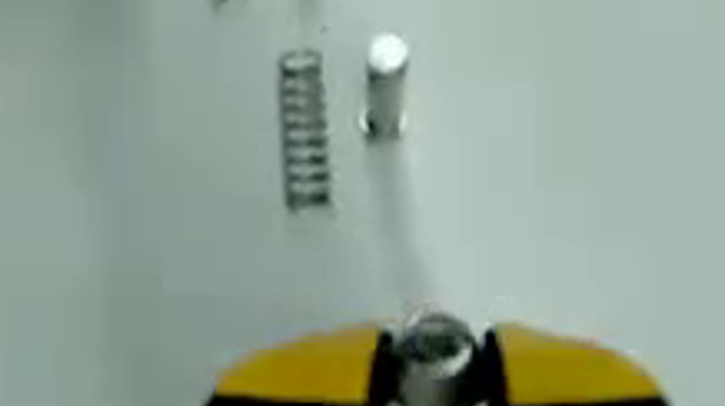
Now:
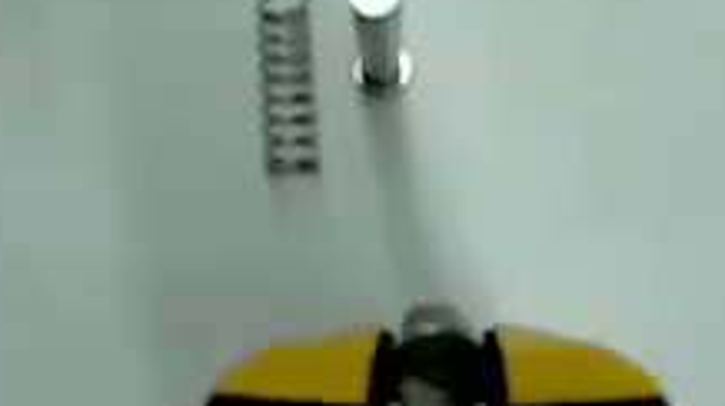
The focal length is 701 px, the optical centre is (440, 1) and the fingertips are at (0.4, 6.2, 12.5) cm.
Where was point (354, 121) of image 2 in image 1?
[360, 162]
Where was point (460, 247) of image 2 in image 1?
[456, 273]
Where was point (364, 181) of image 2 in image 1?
[369, 213]
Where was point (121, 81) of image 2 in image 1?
[153, 124]
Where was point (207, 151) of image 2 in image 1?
[226, 186]
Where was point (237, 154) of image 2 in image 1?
[256, 189]
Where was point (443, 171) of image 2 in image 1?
[438, 206]
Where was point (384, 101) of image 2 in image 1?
[385, 147]
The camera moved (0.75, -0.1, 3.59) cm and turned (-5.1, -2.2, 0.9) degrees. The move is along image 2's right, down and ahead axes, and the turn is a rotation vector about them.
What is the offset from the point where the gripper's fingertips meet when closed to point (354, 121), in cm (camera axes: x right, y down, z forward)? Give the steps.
Same point in image 1: (360, 162)
Lens distortion: small
Corrected for the turn = (360, 162) rotated by (5.1, 2.2, -0.9) degrees = (390, 98)
Parallax in x = 390 - 354 = 36 px
Pixels from centre = 390 - 440 = -50 px
Depth = (focal length · move right - pixels from centre · move ahead) / parallax = (701 · 0.75 - (-50) · 3.59) / 36 = (525.75 - (-179.5)) / 36 = 705.25 / 36 = 19.6 cm
Right of the camera = (x - centre x) · depth / focal length = (354 - 440) · 19.6 / 701 = -2.4 cm
Down from the camera = (y - centre y) · depth / focal length = (121 - 1) · 19.6 / 701 = 3.4 cm
Offset = (right, down, depth) - fingertips = (-2.4, 3.4, 19.6) - (0.4, 6.2, 12.5) = (-2.8, -2.8, 7.1) cm
Would closing now pinch that exact spot? no
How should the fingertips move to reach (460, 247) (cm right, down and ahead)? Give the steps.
Same point in image 1: (456, 273)
Lens distortion: significant, but it mostly cancels in the depth
Corrected for the turn = (456, 273) rotated by (5.1, 2.2, -0.9) degrees = (486, 203)
Parallax in y = 203 - 247 = -44 px
Pixels from centre = 203 - 1 = 202 px
Depth = (focal length · move down - pixels from centre · move ahead) / parallax = (701 · (-0.1) - 202 · 3.59) / (-44) = (-70.1 - 725.18) / (-44) = -795.28 / (-44) = 18.1 cm
Right of the camera ≈ 0.5 cm
Down from the camera ≈ 6.7 cm
Offset = (right, down, depth) - fingertips = (0.5, 6.7, 18.1) - (0.4, 6.2, 12.5) = (0.1, 0.5, 5.6) cm
Would closing now pinch that exact spot? no
